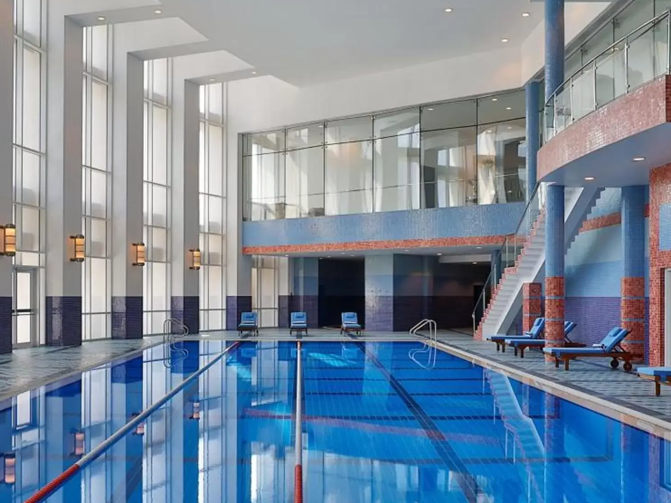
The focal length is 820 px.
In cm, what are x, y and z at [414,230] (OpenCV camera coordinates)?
(240, -63, 2543)

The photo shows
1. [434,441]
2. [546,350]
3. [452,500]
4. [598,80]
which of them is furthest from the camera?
[546,350]

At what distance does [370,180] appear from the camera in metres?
27.0

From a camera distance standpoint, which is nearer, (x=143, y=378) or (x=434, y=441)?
(x=434, y=441)

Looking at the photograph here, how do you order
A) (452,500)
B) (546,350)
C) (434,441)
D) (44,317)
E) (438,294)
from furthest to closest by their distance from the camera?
(438,294) > (44,317) > (546,350) > (434,441) > (452,500)

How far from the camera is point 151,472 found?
7.00 metres

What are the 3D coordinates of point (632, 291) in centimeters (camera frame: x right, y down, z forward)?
(571, 79, 1621)

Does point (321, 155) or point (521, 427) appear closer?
point (521, 427)

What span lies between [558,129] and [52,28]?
40.6 feet

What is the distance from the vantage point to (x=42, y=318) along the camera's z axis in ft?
64.8

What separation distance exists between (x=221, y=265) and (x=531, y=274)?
13.2 meters

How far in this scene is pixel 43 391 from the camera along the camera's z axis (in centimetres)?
1160

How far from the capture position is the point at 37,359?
15948mm

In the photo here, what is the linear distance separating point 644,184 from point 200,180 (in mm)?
16527

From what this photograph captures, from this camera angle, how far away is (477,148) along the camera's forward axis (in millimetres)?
24681

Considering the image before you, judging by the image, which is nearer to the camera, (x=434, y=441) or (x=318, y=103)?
(x=434, y=441)

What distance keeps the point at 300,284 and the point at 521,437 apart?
75.1 ft

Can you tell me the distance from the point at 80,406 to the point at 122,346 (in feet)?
31.9

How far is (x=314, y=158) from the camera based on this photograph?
2821 cm

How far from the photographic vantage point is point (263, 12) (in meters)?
19.3

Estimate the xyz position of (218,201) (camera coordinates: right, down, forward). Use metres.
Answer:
(-4.21, -1.75, 29.06)

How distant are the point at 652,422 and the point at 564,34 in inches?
451

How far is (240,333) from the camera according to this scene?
2605 centimetres
